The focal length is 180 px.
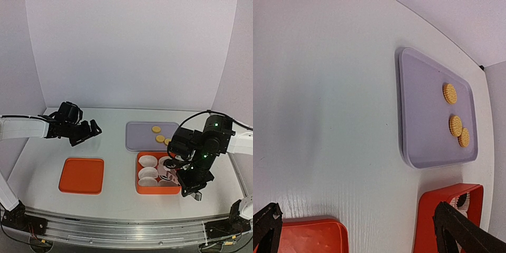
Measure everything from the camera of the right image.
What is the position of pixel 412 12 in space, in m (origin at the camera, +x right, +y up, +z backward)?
(0.087, 0.276, -0.374)

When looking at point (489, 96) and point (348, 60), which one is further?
point (489, 96)

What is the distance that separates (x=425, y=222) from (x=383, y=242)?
81mm

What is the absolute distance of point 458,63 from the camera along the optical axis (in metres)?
0.484

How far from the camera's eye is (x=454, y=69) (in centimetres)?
45.3

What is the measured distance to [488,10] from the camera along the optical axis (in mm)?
366

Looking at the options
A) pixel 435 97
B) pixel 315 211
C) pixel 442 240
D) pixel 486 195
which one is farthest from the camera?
pixel 486 195

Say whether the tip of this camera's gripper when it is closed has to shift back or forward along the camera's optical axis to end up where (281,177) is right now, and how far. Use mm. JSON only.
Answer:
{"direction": "forward", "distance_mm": 73}

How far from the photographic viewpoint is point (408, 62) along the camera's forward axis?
31.9cm

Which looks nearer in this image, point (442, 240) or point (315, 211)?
point (442, 240)

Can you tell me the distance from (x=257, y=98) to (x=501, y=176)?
0.794 m

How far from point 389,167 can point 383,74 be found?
0.468ft

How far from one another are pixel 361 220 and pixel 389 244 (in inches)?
3.12

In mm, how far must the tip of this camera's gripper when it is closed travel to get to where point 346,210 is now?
132

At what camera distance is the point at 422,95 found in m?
0.330

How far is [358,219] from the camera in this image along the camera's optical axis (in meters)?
0.219

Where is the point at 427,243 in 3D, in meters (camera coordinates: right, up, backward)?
(0.089, -0.201, -0.261)

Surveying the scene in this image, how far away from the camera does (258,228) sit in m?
0.062

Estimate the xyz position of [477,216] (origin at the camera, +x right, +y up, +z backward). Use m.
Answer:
(0.244, -0.215, -0.356)

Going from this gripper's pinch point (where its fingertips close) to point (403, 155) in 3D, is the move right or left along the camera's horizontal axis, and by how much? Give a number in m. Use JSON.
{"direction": "right", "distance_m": 0.050}

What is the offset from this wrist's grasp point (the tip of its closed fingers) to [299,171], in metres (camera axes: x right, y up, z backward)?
(-0.076, 0.001, -0.087)

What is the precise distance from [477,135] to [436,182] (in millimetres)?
266

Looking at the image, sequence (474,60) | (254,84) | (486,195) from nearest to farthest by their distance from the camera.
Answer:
1. (254,84)
2. (486,195)
3. (474,60)

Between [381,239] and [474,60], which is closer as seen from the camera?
[381,239]

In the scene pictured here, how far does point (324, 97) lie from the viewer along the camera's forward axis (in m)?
0.210

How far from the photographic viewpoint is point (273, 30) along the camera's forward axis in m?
0.173

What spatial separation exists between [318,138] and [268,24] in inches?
6.29
